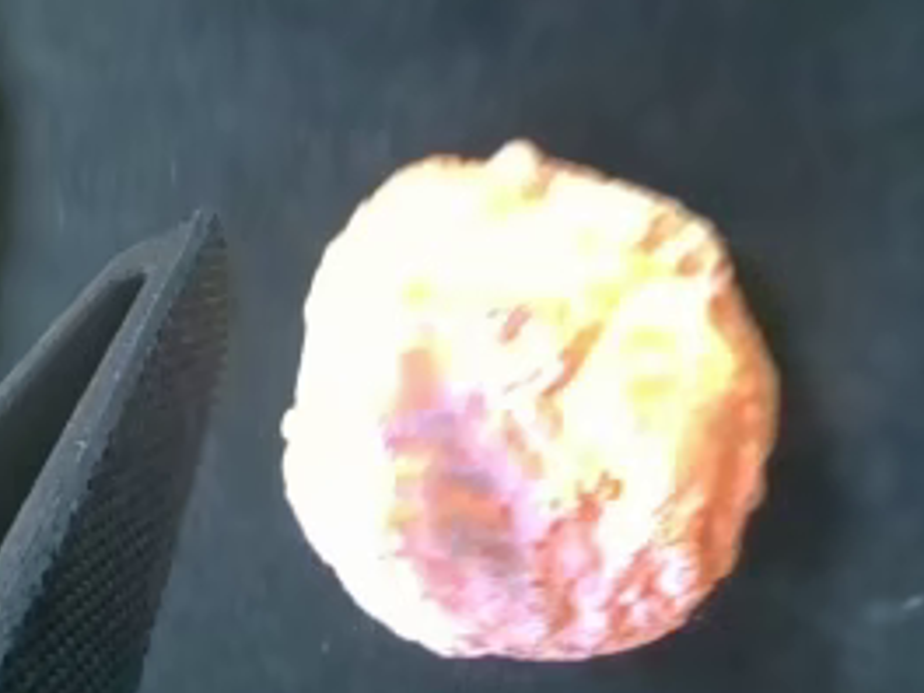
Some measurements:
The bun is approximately 6.9 centimeters in width.
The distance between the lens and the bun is 14.9 centimeters.
